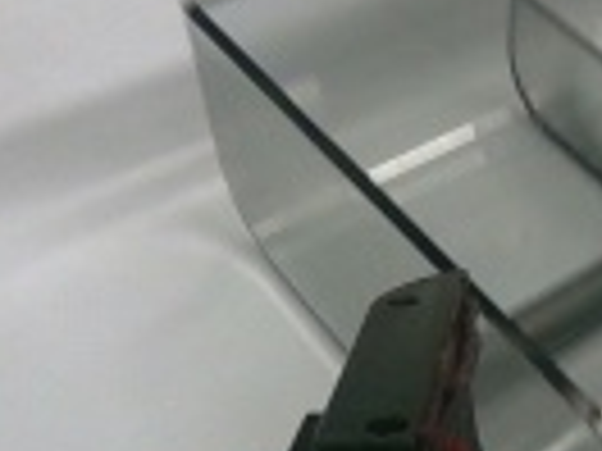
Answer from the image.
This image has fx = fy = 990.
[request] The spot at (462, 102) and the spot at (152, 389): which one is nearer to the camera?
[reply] The spot at (152, 389).
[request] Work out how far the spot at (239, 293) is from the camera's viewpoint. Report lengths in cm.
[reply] ~17.3 centimeters.
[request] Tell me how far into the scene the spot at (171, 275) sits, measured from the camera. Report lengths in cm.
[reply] ~17.7 centimeters.
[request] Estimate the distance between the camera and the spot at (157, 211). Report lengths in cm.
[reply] ~18.7 centimeters.
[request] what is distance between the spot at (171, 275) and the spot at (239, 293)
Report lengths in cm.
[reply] ~1.2 centimeters.
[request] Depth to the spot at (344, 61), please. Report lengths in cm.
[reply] ~17.3 centimeters.
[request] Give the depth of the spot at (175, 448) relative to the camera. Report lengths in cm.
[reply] ~15.3 centimeters.
